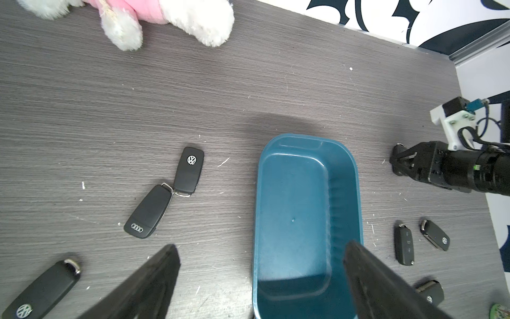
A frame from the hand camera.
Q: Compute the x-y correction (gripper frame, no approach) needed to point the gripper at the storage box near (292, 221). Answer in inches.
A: It's 2 inches to the right and 6 inches down in the gripper's frame.
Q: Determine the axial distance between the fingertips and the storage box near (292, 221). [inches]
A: Close to 6 inches.
